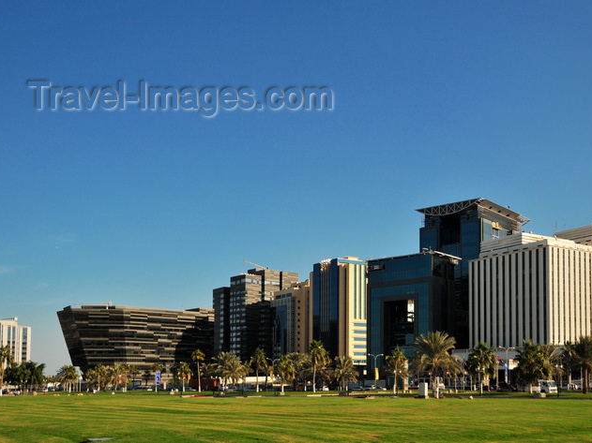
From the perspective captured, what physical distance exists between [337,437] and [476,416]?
22.2 metres

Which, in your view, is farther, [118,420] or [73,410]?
[73,410]

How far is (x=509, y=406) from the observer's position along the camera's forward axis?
75404mm

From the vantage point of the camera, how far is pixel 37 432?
4591cm

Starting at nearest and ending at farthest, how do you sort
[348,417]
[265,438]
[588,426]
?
[265,438], [588,426], [348,417]

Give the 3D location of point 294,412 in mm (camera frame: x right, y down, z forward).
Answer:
(-171, 17644, 65819)

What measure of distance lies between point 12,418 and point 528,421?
1667 inches

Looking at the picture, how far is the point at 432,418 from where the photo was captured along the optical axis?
189 ft

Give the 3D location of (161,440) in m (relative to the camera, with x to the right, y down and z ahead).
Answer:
(-7.37, 12.06, 39.28)

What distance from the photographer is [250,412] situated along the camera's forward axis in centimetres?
6697

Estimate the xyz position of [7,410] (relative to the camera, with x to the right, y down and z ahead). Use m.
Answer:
(-30.63, 20.14, 76.10)

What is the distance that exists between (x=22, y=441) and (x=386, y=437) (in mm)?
20617

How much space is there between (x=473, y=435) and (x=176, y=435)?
57.9ft

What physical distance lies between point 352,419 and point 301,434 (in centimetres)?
1408

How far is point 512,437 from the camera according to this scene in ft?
137

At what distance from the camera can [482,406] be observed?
7461cm

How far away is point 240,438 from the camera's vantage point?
132 feet

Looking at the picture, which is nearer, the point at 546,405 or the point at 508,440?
the point at 508,440

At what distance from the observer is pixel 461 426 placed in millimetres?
48516

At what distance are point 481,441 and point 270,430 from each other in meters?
13.3

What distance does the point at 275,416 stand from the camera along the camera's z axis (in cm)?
6036

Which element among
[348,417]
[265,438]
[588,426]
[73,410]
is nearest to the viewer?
[265,438]

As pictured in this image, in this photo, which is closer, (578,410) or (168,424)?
(168,424)
